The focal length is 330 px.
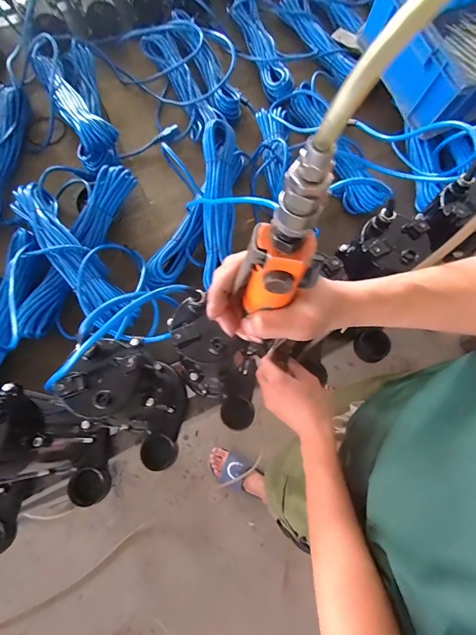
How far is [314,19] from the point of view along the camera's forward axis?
0.85m

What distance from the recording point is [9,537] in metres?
0.48

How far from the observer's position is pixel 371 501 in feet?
1.16

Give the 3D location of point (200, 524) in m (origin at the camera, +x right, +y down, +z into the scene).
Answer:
(-0.141, 0.768, 1.232)

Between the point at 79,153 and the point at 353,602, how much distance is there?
83.5cm

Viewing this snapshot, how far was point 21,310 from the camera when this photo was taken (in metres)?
0.57

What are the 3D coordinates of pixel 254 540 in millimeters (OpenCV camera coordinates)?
(61, 837, 1243)

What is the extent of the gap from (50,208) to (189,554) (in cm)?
120.8

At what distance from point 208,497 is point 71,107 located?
128.0 cm

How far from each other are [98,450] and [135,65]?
1.01 meters

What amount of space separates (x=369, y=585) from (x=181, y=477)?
1087 millimetres

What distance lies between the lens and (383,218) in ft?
1.33

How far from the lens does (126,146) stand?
2.633 feet

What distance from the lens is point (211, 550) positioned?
1.20 metres

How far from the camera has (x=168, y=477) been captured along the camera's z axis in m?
1.28

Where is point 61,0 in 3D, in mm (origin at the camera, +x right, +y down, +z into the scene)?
(-472, -850, 887)

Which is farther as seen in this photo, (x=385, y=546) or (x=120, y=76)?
(x=120, y=76)

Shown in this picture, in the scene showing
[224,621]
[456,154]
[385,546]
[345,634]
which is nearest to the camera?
[345,634]

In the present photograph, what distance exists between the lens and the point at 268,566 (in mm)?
1208

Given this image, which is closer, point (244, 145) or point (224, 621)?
point (244, 145)

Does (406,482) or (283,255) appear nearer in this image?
(283,255)

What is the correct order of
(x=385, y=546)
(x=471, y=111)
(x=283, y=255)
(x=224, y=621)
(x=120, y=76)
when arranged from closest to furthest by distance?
(x=283, y=255) → (x=385, y=546) → (x=471, y=111) → (x=120, y=76) → (x=224, y=621)

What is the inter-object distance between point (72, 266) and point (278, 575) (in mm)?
1278
